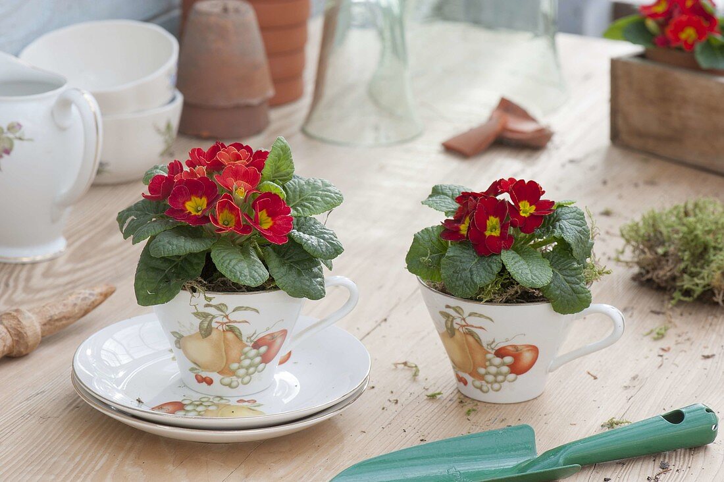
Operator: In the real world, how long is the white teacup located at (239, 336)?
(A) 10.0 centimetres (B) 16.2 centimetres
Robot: A
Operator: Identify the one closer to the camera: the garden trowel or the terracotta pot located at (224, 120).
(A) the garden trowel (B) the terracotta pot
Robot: A
